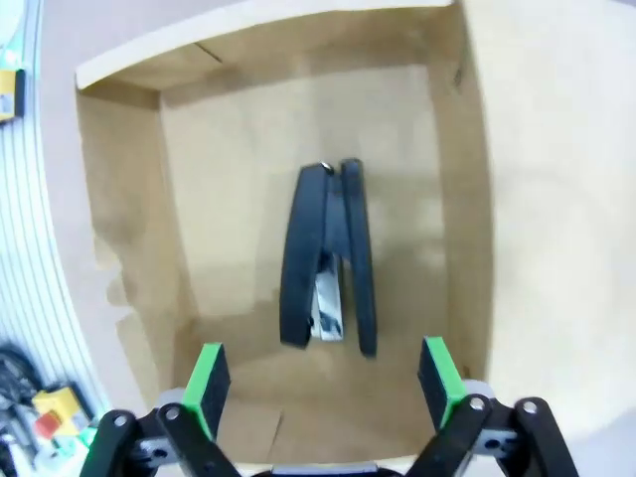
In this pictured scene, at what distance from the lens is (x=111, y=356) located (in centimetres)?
16.8

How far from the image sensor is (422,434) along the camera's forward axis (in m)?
0.184

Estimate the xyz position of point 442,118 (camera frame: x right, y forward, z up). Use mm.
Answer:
(70, 186, 72)

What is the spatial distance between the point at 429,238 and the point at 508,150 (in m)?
0.102

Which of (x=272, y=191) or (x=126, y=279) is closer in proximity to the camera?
(x=126, y=279)

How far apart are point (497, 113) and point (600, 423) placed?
0.648 feet

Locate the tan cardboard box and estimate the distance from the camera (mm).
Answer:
(119, 189), 175 mm

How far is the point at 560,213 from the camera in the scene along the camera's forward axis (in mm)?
128

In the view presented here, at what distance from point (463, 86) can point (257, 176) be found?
0.136 metres

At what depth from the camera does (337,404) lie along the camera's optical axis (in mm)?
235

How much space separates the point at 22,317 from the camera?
450 millimetres

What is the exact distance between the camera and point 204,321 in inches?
9.91

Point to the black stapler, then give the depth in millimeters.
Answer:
(326, 260), 215 millimeters

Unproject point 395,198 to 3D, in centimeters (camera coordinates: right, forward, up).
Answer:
(4.7, 21.7, 2.9)

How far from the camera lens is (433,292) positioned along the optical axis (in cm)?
22.8

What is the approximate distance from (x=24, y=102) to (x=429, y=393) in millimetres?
598

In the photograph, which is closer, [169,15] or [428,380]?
[428,380]

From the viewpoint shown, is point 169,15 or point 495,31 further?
point 169,15

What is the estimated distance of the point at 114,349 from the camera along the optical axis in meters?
0.167
